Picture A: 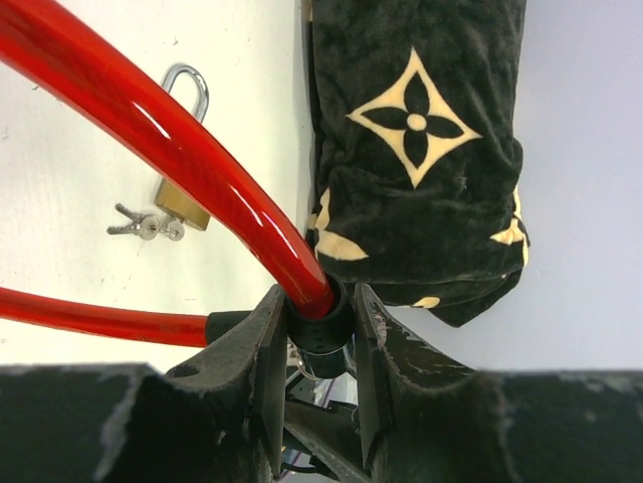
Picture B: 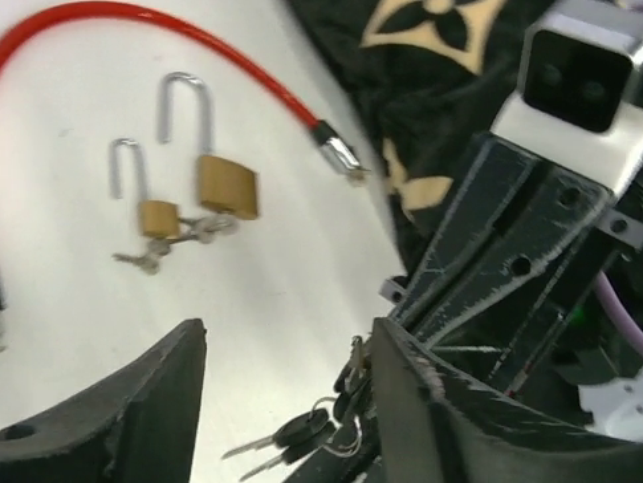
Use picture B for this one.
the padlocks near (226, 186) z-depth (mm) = 432
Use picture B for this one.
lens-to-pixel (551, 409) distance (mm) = 456
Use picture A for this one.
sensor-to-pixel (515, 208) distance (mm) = 559
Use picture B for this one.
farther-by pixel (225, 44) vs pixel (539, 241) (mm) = 299
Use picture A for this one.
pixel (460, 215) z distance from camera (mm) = 505
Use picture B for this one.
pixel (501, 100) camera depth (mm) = 519
